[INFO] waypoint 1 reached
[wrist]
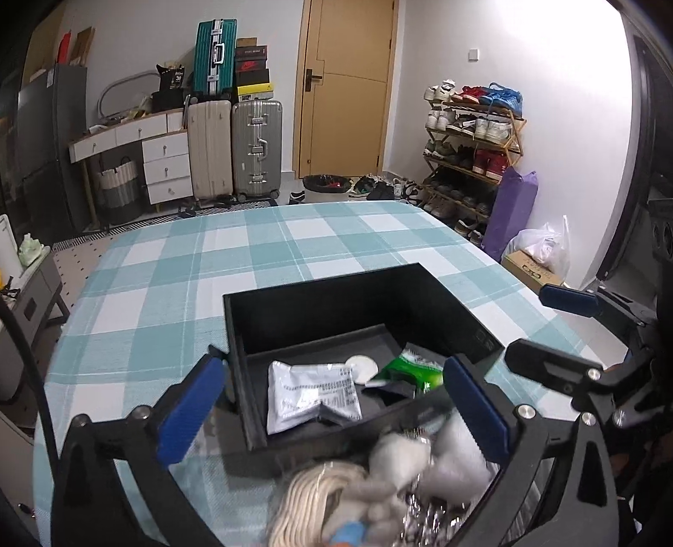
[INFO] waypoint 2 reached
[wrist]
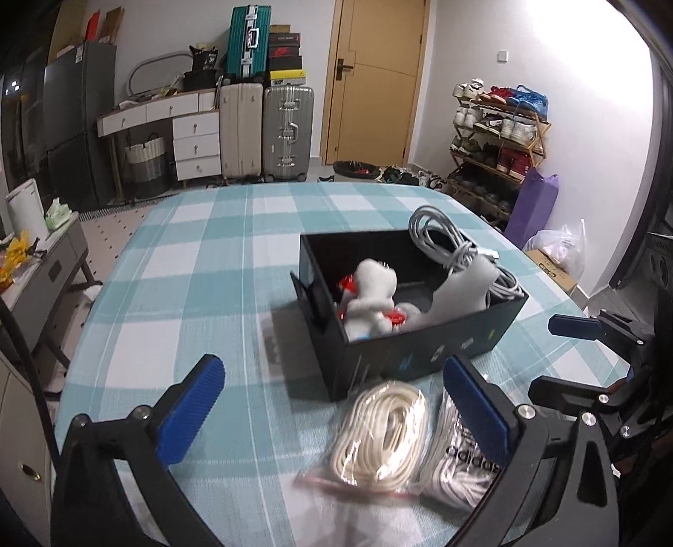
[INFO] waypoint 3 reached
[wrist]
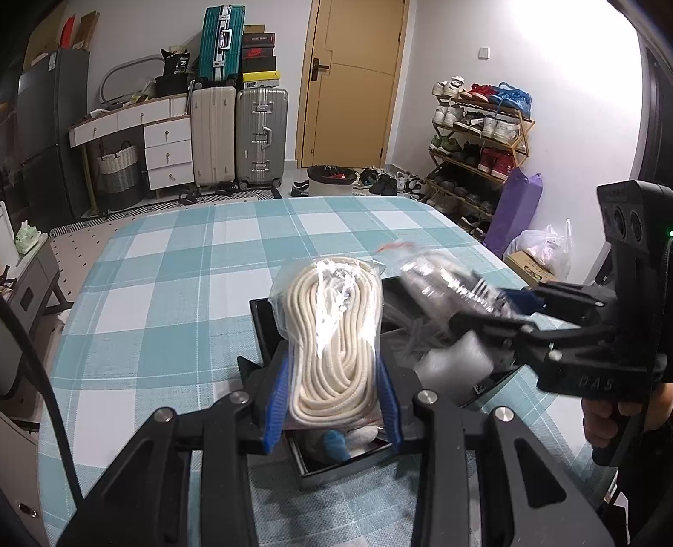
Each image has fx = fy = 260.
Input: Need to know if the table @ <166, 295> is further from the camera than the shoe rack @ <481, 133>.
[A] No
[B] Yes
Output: [A] No
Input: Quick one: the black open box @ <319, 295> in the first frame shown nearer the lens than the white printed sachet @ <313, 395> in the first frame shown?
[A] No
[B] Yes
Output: [A] No
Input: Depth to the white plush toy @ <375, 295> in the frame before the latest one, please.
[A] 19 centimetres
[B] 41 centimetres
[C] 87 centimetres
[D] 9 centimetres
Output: [A] 19 centimetres
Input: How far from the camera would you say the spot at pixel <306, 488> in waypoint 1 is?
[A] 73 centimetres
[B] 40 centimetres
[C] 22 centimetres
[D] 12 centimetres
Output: [D] 12 centimetres
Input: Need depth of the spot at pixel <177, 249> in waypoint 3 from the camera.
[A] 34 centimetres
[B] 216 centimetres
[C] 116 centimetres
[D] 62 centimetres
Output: [A] 34 centimetres
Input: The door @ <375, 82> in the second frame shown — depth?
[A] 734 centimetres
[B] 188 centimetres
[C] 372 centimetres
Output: [B] 188 centimetres
